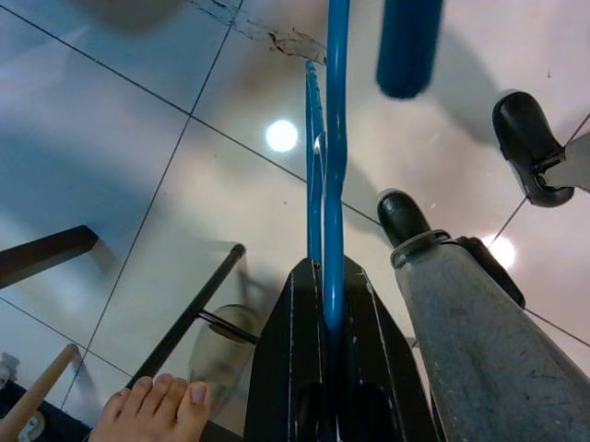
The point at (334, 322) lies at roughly 0.075 m from the camera.
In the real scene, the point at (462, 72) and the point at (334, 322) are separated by 0.659 m, point to point.
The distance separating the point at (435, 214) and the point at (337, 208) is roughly 0.642 m.
